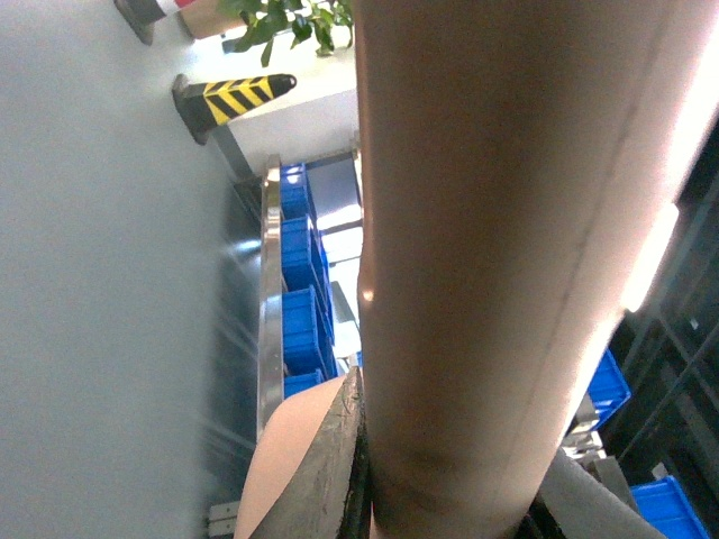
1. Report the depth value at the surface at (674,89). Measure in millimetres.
42 mm.
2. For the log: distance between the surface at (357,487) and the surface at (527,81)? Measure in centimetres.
5.8 cm.
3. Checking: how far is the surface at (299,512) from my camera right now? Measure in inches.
2.4 in.
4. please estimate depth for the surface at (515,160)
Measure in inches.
1.7 in.
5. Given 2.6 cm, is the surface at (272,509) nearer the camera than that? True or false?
False.
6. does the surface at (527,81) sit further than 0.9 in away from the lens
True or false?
True.
